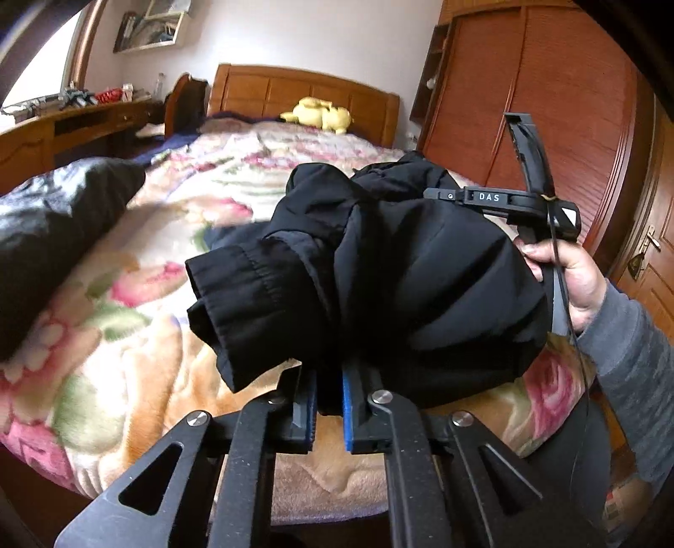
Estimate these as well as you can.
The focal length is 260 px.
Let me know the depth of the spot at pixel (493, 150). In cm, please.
102.1 cm from the camera.
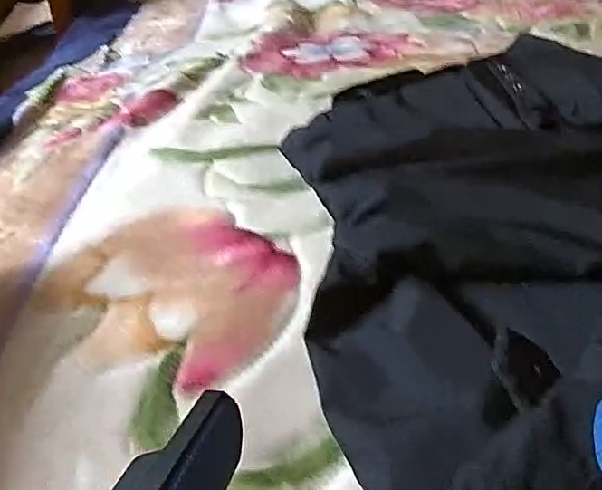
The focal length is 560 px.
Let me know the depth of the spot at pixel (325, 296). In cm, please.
23.3 cm from the camera.
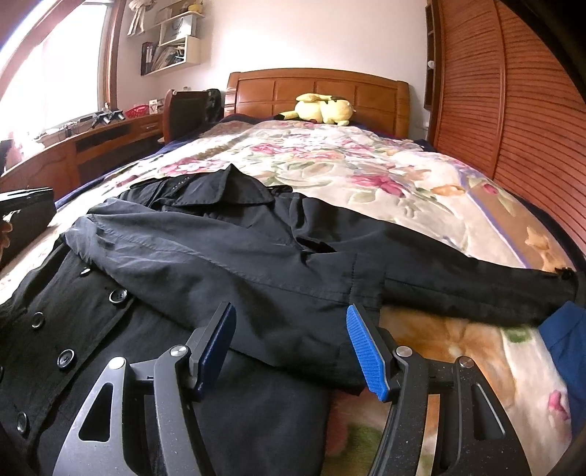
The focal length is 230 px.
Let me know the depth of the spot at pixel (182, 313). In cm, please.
15.3 cm from the camera.
